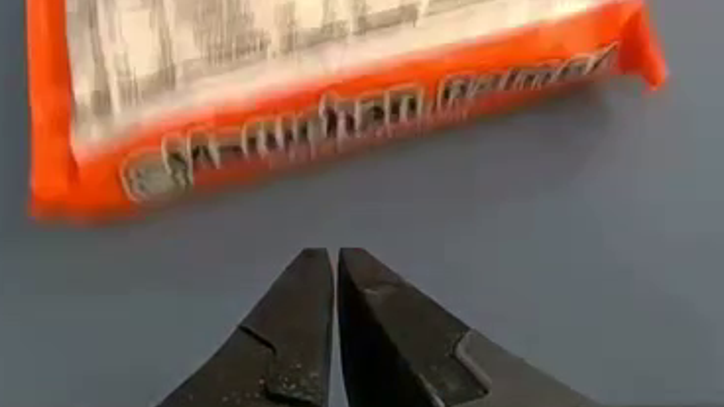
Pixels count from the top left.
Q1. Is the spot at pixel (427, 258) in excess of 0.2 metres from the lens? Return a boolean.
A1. False

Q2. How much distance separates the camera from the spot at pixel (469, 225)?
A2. About 0.148 metres.

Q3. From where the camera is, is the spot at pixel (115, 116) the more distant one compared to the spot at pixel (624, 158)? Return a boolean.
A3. False

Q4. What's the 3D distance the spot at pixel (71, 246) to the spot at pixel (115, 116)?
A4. About 0.038 metres.

